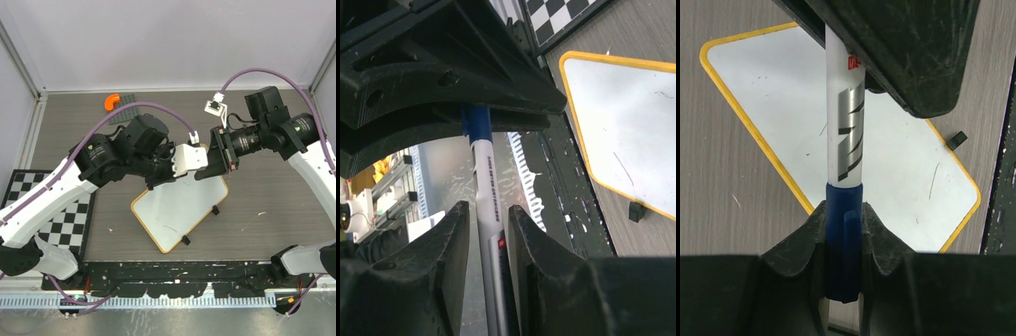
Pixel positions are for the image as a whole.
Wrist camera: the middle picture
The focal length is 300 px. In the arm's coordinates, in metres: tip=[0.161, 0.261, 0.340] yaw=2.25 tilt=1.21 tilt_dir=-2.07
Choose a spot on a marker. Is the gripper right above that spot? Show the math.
Marker: pixel (487, 182)
Where the gripper would land: (488, 208)
Error right in the image ≈ 0.018 m
Error up in the image ≈ 0.010 m
Image right, in the arm's axes = (cos(yaw), sin(yaw)) = (cos(2.25), sin(2.25)) = (-0.628, 0.778)
Image up, in the arm's axes = (-sin(yaw), cos(yaw)) = (-0.778, -0.628)
Move = error right × image right + error up × image up = 0.018 × (-0.628, 0.778) + 0.010 × (-0.778, -0.628) = (-0.019, 0.008) m
Target = tip + move = (0.161, 0.261) + (-0.019, 0.008) = (0.142, 0.269) m
Length of the move = √((-0.019)² + 0.008²) = 0.021 m
Lined up (within 0.02 m)? 0.021 ≥ 0.02, so no
